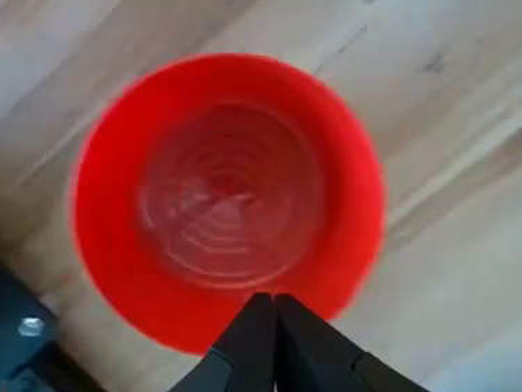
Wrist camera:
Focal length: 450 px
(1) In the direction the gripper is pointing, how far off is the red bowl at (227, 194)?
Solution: 11.2 centimeters.
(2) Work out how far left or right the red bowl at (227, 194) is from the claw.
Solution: 1.5 centimeters left.
